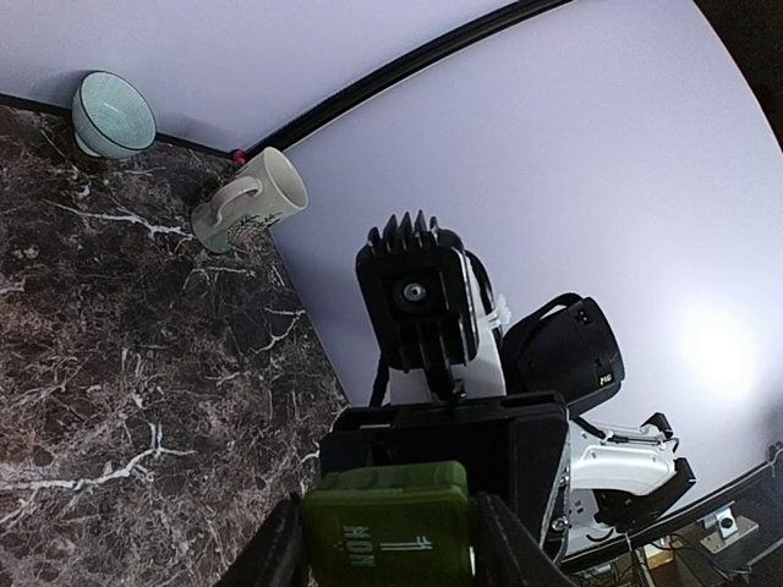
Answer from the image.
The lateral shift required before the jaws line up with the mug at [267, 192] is 5.4 in left.
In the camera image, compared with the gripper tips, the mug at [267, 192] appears higher.
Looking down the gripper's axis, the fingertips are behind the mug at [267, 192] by 16.1 in.
